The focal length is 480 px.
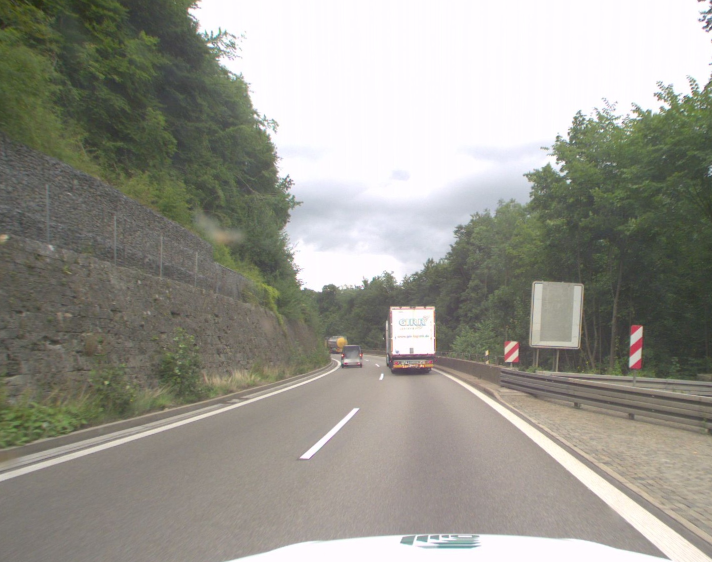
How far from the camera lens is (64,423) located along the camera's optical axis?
30.2 ft

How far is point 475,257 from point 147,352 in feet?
167

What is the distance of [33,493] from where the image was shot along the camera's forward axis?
5925 mm

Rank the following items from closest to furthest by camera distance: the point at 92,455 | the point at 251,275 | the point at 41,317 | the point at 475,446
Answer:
the point at 475,446
the point at 92,455
the point at 41,317
the point at 251,275

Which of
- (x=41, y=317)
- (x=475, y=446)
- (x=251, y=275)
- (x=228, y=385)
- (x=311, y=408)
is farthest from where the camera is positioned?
(x=251, y=275)

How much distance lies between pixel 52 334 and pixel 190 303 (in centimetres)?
719

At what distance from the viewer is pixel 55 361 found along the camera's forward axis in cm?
1082

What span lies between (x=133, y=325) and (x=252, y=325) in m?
10.8

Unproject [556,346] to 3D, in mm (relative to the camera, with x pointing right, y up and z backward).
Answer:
(7812, -2462, -17680)

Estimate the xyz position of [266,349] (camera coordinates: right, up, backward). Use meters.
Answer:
(-4.45, -3.60, -25.86)

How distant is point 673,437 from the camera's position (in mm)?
7975

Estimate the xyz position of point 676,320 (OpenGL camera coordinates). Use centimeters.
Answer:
(1801, -208, -2474)

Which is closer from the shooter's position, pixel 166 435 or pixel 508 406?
pixel 166 435

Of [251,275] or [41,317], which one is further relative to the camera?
[251,275]

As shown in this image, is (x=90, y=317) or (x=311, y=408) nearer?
(x=90, y=317)

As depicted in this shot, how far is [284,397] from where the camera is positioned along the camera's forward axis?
55.1 ft

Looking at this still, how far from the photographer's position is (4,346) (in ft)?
32.2

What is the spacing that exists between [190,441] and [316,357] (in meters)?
29.5

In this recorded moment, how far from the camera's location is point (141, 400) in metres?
12.7

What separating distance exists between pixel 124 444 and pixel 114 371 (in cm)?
409

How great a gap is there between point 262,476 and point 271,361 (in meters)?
20.3

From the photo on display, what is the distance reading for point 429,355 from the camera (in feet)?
86.4

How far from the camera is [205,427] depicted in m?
10.7
